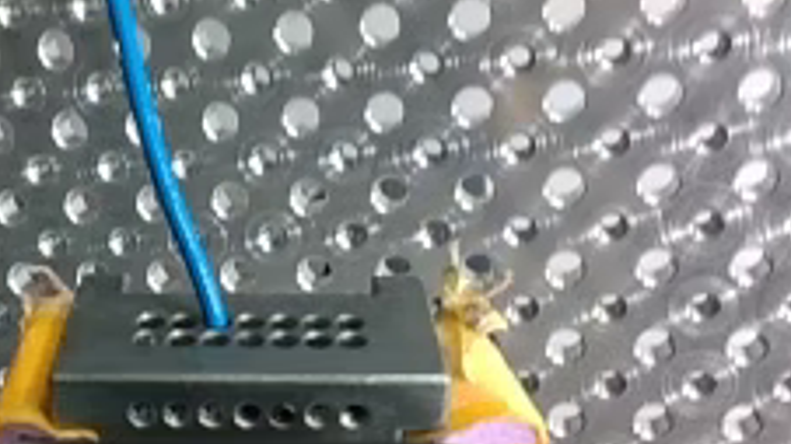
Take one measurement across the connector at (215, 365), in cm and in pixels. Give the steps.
True span ≈ 4.6 cm
Edge pixels: (53, 371), (438, 358)
Span in pixels = √((438 - 53)² + (371 - 358)²) = 385 px
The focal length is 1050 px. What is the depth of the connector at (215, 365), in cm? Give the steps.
Distance = focal length × true span / span in pixels = 1050 × 4.6 / 385 = 12.5 cm
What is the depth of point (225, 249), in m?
0.267
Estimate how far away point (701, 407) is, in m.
0.253
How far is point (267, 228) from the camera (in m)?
0.262
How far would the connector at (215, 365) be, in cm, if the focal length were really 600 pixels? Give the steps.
Distance = focal length × true span / span in pixels = 600 × 4.6 / 385 = 7.2 cm
